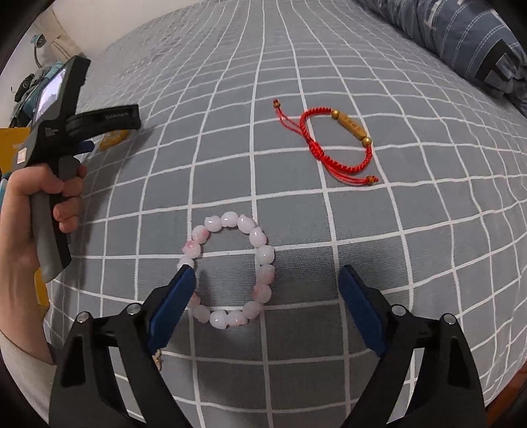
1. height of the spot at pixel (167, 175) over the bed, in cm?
It's 0.0 centimetres up.
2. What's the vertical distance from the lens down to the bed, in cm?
The camera is at 12.4 centimetres.
